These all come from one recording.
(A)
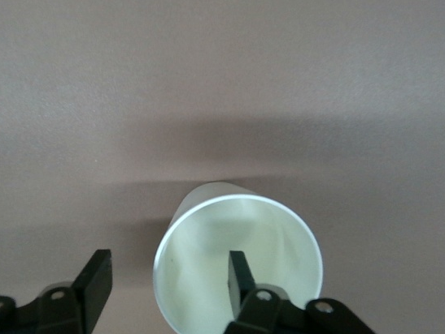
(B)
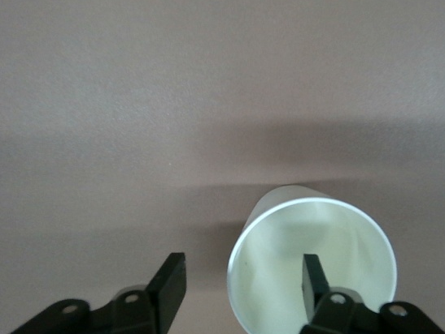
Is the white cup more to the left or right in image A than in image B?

left

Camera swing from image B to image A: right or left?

right

